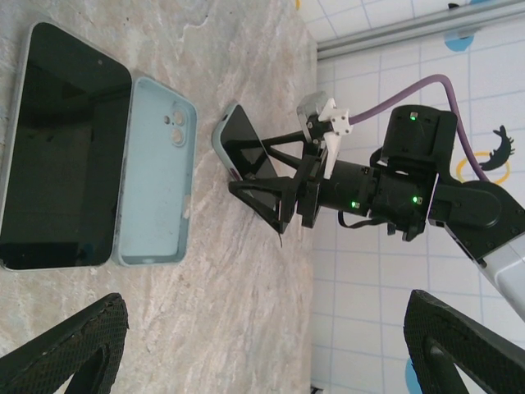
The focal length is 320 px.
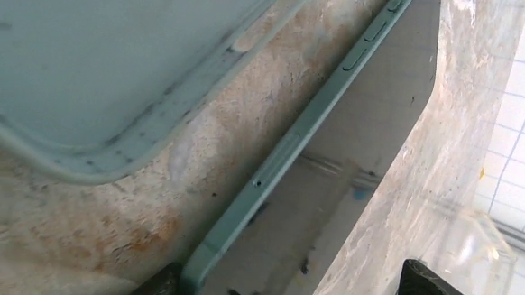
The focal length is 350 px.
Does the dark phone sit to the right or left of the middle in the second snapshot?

Right.

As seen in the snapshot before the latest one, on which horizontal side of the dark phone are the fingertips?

Right.

